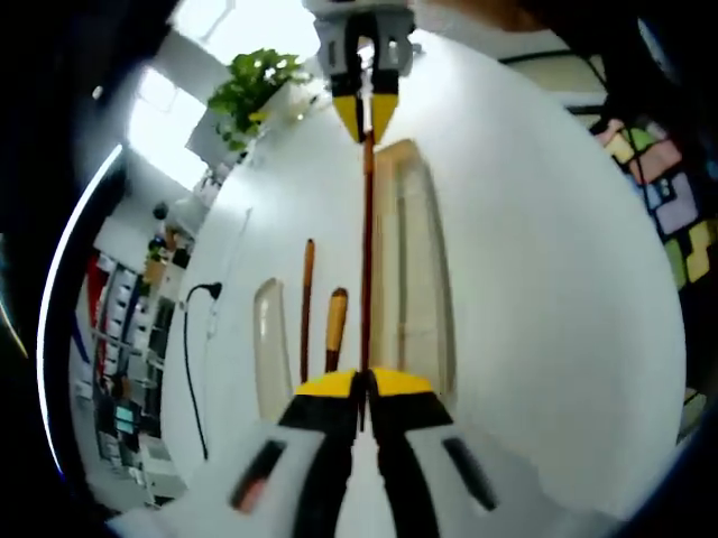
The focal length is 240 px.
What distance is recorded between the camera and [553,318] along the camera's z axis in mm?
100

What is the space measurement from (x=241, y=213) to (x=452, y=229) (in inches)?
20.65

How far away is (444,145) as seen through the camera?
207 mm

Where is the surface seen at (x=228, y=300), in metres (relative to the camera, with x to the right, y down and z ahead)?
(-0.237, 0.061, 0.352)

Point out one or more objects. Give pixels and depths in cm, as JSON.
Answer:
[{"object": "plant", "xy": [252, 90], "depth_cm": 56.9}]

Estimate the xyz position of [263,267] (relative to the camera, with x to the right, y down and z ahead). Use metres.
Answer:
(-0.148, 0.003, 0.316)

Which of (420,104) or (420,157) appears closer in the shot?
(420,157)

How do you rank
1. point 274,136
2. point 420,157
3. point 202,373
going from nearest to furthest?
1. point 420,157
2. point 202,373
3. point 274,136

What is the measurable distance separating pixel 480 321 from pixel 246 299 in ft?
1.00

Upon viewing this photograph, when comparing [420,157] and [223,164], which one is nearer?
[420,157]

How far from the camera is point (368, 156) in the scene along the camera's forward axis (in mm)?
178

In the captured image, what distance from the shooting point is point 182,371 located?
0.41 metres

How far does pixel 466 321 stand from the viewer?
13.3cm

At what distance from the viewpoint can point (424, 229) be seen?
0.18 m

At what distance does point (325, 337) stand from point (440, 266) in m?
0.11

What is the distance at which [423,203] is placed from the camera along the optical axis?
0.19 m

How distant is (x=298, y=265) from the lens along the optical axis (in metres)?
0.26

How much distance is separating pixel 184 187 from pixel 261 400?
4.23 m
